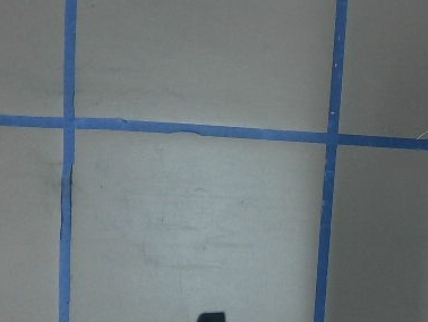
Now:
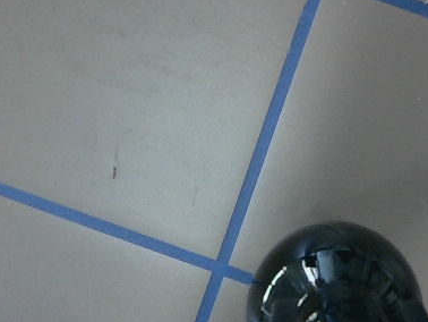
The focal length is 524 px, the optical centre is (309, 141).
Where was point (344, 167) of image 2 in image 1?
[390, 280]
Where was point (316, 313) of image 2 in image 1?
out of view
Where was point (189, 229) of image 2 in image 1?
out of view
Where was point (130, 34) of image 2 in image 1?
[194, 225]
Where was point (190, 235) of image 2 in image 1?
out of view
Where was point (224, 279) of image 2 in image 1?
out of view
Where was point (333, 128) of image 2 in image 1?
[373, 253]
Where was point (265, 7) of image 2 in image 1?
[295, 176]
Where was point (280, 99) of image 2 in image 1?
[325, 242]
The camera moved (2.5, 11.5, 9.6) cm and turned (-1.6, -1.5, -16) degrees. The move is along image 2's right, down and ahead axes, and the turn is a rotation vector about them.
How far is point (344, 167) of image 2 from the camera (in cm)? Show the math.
In image 1: (390, 280)
Lens distortion: small
Corrected for the turn = (390, 280) rotated by (1.6, 1.5, 16) degrees = (364, 284)
Disparity in y = 284 - 167 = 117 px
Pixels from centre = 284 - 141 = 143 px
Depth = (focal length * move down - pixels from centre * move ahead) / disparity = (524 * 11.5 - 143 * 9.6) / 117 = (6026 - 1372.8) / 117 = 4653.2 / 117 = 39.8 cm
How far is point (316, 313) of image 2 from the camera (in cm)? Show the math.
In image 1: out of view, so can't triangulate
Depth ≈ 17.1 cm
